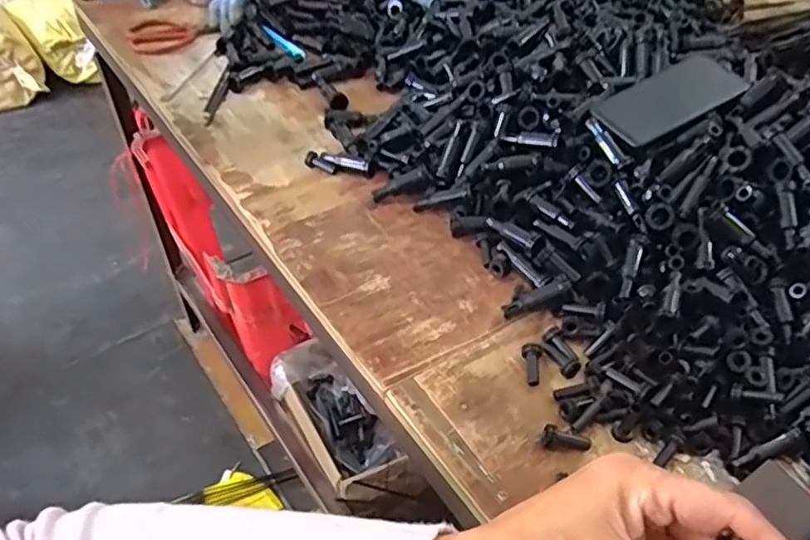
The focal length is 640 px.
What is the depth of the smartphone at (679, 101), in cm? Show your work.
Opposite edges: (611, 132), (731, 71)
Real span across the line of sight ≈ 14.0 cm
Apparent span = √((731 − 611)² + (132 − 71)²) = 135 px
Distance from the camera = focal length × real span ÷ apparent span = 640 × 14.0 ÷ 135 = 66.4 cm
